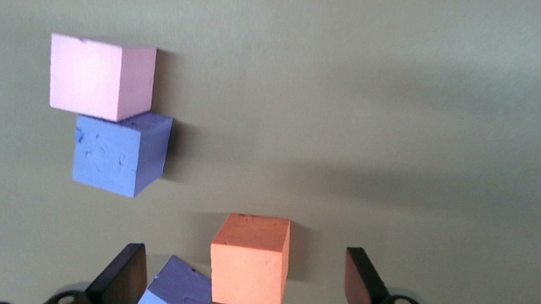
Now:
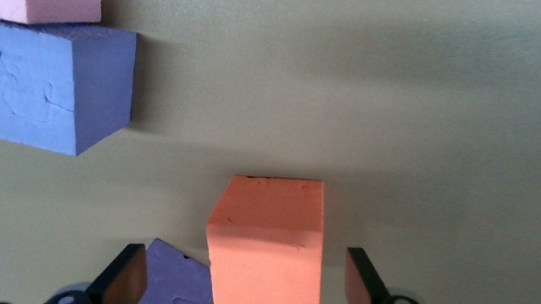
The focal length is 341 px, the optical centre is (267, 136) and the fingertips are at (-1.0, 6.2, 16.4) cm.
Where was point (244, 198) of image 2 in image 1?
[236, 229]
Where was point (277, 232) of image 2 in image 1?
[254, 252]
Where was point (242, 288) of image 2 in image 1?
[231, 289]
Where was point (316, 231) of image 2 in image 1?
[280, 252]
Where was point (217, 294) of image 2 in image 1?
[214, 293]
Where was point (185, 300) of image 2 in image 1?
[192, 299]
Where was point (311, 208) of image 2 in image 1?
[278, 237]
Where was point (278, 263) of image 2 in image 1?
[254, 272]
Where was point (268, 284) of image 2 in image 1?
[248, 286]
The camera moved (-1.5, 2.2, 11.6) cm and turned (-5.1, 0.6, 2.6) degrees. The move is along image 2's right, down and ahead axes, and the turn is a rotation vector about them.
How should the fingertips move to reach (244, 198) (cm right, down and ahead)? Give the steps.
Same point in image 1: (236, 229)
Lens distortion: small
Corrected for the turn = (236, 229) rotated by (5.1, -0.6, -2.6) degrees = (237, 199)
Shift in x = 237 - 244 = -7 px, too small to triangulate
Depth by eye ≈ 20.6 cm
Right of the camera = (x - centre x) · depth / focal length = (244 - 267) · 20.6 / 341 = -1.4 cm
Down from the camera = (y - centre y) · depth / focal length = (198 - 136) · 20.6 / 341 = 3.7 cm
Offset = (right, down, depth) - fingertips = (-1.4, 3.7, 20.6) - (-1.0, 6.2, 16.4) = (-0.4, -2.5, 4.2) cm
Between the fingers? no
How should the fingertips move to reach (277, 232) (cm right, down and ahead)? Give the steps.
Same point in image 1: (254, 252)
Lens distortion: small
Corrected for the turn = (254, 252) rotated by (5.1, -0.6, -2.6) degrees = (255, 220)
Shift in x = 255 - 277 = -22 px
Pixels from centre = 255 - 267 = -12 px
Depth = (focal length · move right - pixels from centre · move ahead) / shift = (341 · (-1.5) - (-12) · 11.6) / (-22) = (-511.5 - (-139.2)) / (-22) = -372.3 / (-22) = 16.9 cm
Right of the camera = (x - centre x) · depth / focal length = (277 - 267) · 16.9 / 341 = 0.5 cm
Down from the camera = (y - centre y) · depth / focal length = (232 - 136) · 16.9 / 341 = 4.8 cm
Offset = (right, down, depth) - fingertips = (0.5, 4.8, 16.9) - (-1.0, 6.2, 16.4) = (1.5, -1.4, 0.5) cm
Between the fingers? maybe
